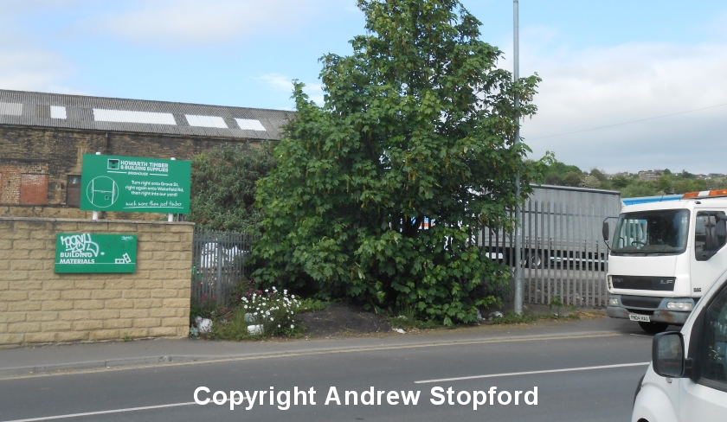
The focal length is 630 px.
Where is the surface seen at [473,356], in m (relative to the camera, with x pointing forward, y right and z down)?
(10.69, 1.87, 2.48)

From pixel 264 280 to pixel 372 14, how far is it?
21.7ft

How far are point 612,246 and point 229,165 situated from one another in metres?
13.3

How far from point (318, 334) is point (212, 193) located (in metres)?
9.70

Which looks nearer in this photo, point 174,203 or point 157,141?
point 174,203

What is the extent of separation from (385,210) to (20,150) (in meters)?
22.6

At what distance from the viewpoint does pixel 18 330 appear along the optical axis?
447 inches

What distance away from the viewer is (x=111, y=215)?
2848cm

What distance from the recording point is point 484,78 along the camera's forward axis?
561 inches

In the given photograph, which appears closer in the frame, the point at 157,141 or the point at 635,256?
the point at 635,256

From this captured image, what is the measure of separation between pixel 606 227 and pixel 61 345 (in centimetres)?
1107

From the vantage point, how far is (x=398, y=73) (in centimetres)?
1423

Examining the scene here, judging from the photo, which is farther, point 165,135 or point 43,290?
point 165,135

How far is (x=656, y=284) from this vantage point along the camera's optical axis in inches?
484

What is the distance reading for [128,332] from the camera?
12.1 m

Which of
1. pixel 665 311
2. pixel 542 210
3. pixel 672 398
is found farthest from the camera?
pixel 542 210

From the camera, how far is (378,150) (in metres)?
13.7

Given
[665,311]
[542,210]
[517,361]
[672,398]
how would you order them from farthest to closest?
[542,210], [665,311], [517,361], [672,398]

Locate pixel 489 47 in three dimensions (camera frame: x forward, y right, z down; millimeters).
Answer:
(14406, 2882, -3753)

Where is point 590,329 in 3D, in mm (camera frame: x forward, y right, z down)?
(14227, 5134, 2689)

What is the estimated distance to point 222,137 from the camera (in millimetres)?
30703

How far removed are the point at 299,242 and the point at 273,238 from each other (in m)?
0.84

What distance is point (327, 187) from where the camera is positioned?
13.1 m
